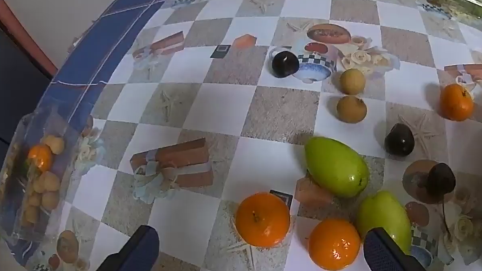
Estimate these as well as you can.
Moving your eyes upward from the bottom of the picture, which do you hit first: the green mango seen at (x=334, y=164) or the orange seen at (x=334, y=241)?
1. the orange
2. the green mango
1
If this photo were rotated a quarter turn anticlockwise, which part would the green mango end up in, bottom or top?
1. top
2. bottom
1
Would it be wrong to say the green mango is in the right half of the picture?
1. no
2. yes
1
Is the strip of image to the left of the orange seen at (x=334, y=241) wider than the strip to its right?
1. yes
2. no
1
